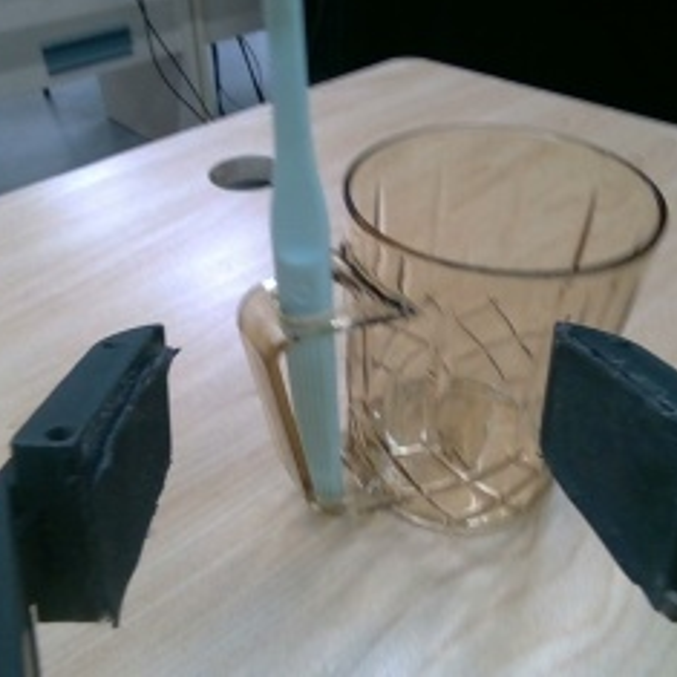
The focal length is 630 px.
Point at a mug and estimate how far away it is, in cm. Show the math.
Position in the image: (505, 229)
Opposite edges: (342, 505), (519, 126)
Size in pixels = sqrt((519 - 342)**2 + (505 - 126)**2) = 418 px
Actual size ~ 12.6 cm
Distance = focal length * actual size / size in pixels = 630 * 12.6 / 418 = 19.0 cm
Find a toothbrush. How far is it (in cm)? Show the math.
Position in the image: (309, 375)
Opposite edges: (275, 248), (330, 245)
Size in pixels = sqrt((330 - 275)**2 + (248 - 245)**2) = 55 px
Actual size ~ 1.2 cm
Distance = focal length * actual size / size in pixels = 630 * 1.2 / 55 = 13.7 cm
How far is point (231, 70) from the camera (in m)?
1.729
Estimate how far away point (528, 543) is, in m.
0.192
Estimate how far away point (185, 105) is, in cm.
163.7
